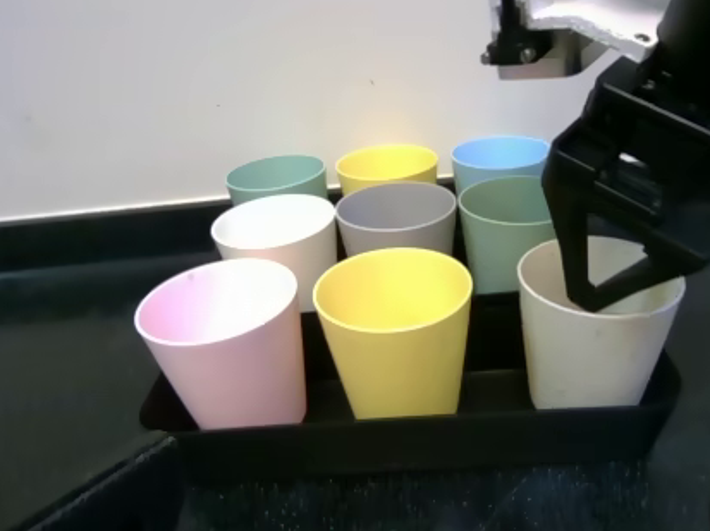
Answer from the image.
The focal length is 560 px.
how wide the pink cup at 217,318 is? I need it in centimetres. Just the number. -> 6.6
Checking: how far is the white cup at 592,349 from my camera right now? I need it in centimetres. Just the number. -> 24.3
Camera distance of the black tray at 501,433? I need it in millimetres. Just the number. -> 270
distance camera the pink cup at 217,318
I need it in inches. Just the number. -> 11.5
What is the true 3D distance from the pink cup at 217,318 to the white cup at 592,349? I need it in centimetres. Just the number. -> 18.7
